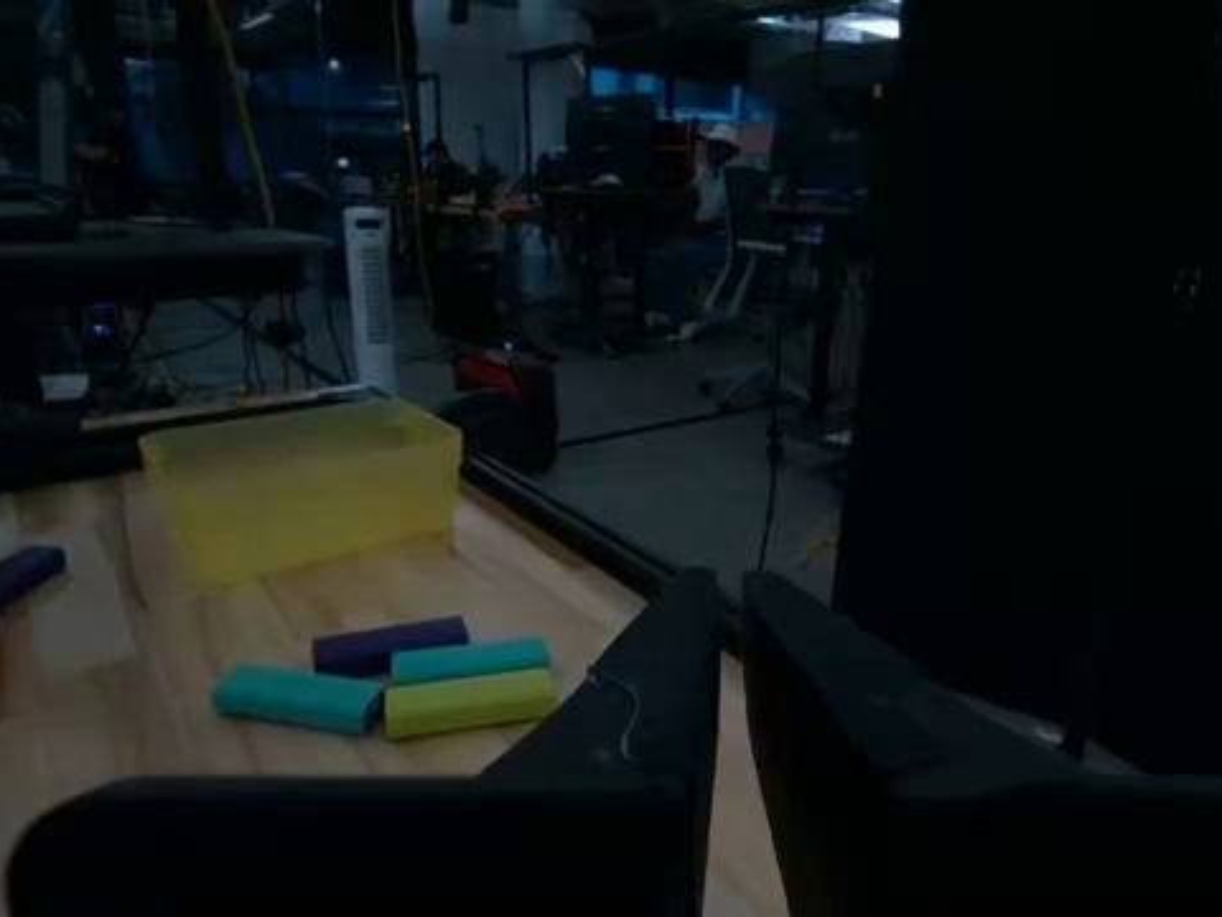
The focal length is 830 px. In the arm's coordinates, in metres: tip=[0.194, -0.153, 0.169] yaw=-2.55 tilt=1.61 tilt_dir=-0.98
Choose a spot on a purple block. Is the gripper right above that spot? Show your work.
Purple block: at (352, 653)
Spot straight below the gripper: below the image
Gap right in the image ≈ -0.154 m
Gap up in the image ≈ 0.257 m
Image right, in the arm's axes = (cos(yaw), sin(yaw)) = (cos(-2.55), sin(-2.55)) = (-0.830, -0.558)
Image up, in the arm's axes = (-sin(yaw), cos(yaw)) = (0.558, -0.830)
Move = gap right × image right + gap up × image up = -0.154 × (-0.830, -0.558) + 0.257 × (0.558, -0.830) = (0.271, -0.127) m
New position = tip + move = (0.194, -0.153) + (0.271, -0.127) = (0.465, -0.280) m
Length of the move = √(0.271² + (-0.127)²) = 0.299 m
Lined up (within 0.02 m)? 0.299 ≥ 0.02, so no
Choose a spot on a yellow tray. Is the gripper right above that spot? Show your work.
Yellow tray: at (296, 487)
Spot straight below the gripper: below the image
Gap right in the image ≈ -0.223 m
Gap up in the image ≈ 0.371 m
Image right, in the arm's axes = (cos(yaw), sin(yaw)) = (cos(-2.55), sin(-2.55)) = (-0.830, -0.558)
Image up, in the arm's axes = (-sin(yaw), cos(yaw)) = (0.558, -0.830)
Move = gap right × image right + gap up × image up = -0.223 × (-0.830, -0.558) + 0.371 × (0.558, -0.830) = (0.392, -0.183) m
New position = tip + move = (0.194, -0.153) + (0.392, -0.183) = (0.586, -0.336) m
Length of the move = √(0.392² + (-0.183)²) = 0.433 m
Lined up (within 0.02 m)? 0.433 ≥ 0.02, so no
